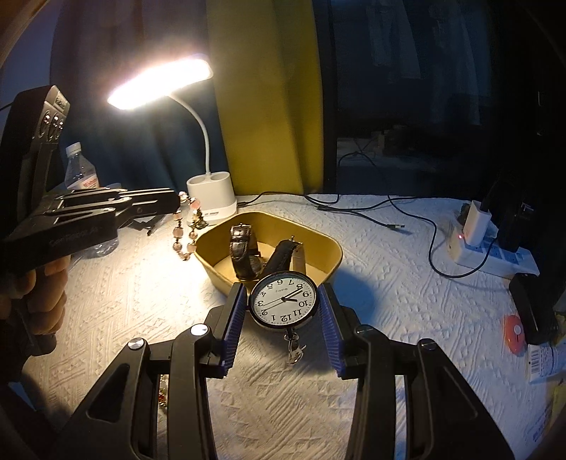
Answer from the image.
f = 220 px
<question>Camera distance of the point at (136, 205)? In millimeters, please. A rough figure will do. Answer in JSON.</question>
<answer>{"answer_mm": 130}</answer>
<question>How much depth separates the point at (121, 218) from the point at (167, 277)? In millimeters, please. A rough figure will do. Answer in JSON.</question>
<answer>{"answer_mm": 168}</answer>
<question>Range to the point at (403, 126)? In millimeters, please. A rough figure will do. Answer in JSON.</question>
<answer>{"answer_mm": 353}</answer>
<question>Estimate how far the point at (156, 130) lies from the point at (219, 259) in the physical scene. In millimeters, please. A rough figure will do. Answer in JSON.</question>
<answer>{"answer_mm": 380}</answer>
